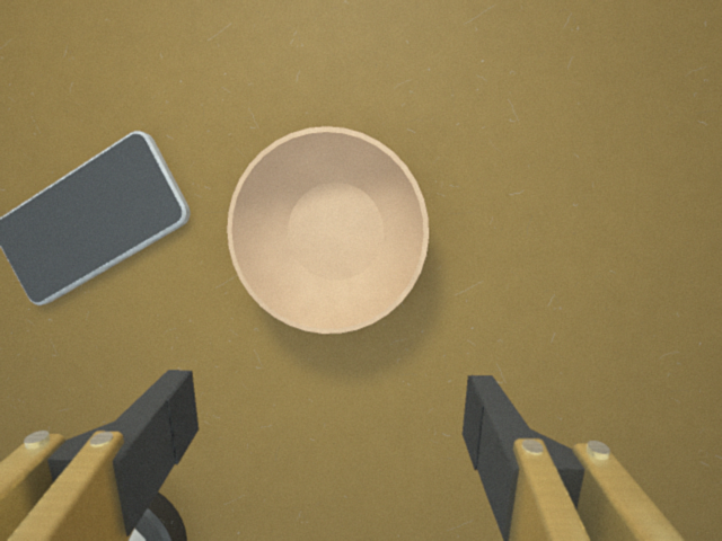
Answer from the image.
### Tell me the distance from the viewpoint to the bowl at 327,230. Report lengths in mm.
278

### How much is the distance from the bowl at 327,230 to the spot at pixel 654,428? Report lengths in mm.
250

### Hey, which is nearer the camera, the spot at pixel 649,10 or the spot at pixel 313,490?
spot at pixel 649,10

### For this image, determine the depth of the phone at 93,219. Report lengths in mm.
298

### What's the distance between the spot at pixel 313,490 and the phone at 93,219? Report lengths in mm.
258

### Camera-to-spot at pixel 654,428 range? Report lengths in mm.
265

